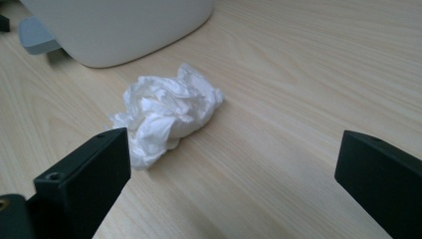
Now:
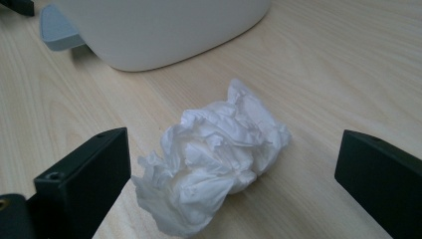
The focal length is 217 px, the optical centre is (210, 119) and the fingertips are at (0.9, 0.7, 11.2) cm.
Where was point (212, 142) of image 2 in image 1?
[159, 94]
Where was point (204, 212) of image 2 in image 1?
[158, 145]
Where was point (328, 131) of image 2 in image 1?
[256, 94]
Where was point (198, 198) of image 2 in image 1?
[151, 132]
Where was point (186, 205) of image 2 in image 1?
[144, 139]
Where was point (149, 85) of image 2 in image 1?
[118, 76]
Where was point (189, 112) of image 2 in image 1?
[142, 76]
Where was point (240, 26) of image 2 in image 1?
[188, 26]
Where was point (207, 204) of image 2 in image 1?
[158, 136]
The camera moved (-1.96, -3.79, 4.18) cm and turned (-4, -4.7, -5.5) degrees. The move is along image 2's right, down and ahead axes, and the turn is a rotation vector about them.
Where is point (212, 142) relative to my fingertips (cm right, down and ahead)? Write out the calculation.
Match in image 1: (159, 94)
Lens distortion: small
With the camera's turn undone = (159, 94) rotated by (4, 4.7, 5.5) degrees = (180, 75)
Shift in y = 75 − 142 = -67 px
Pixels from centre = 75 − 119 = -44 px
Depth = (focal length × move down − pixels from centre × move ahead) / shift = (217 × (-3.79) − (-44) × 4.18) / (-67) = (-822.43 − (-183.92)) / (-67) = -638.51 / (-67) = 9.5 cm
Right of the camera = (x − centre x) × depth / focal length = (212 − 210) × 9.5 / 217 = 0.1 cm
Down from the camera = (y − centre y) × depth / focal length = (142 − 119) × 9.5 / 217 = 1.0 cm
Offset = (right, down, depth) − fingertips = (0.1, 1.0, 9.5) − (0.9, 0.7, 11.2) = (-0.8, 0.3, -1.7) cm
If I closed now, would that point be between the fingertips? yes
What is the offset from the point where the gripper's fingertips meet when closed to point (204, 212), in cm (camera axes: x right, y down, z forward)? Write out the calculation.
Match in image 1: (158, 145)
Lens distortion: small
With the camera's turn undone = (158, 145) rotated by (4, 4.7, 5.5) degrees = (175, 125)
Shift in y = 125 − 212 = -87 px
Pixels from centre = 125 − 119 = 6 px
Depth = (focal length × move down − pixels from centre × move ahead) / shift = (217 × (-3.79) − 6 × 4.18) / (-87) = (-822.43 − 25.08) / (-87) = -847.51 / (-87) = 9.7 cm
Right of the camera = (x − centre x) × depth / focal length = (204 − 210) × 9.7 / 217 = -0.3 cm
Down from the camera = (y − centre y) × depth / focal length = (212 − 119) × 9.7 / 217 = 4.2 cm
Offset = (right, down, depth) − fingertips = (-0.3, 4.2, 9.7) − (0.9, 0.7, 11.2) = (-1.2, 3.5, -1.5) cm
If I closed now, would that point be between the fingertips? no
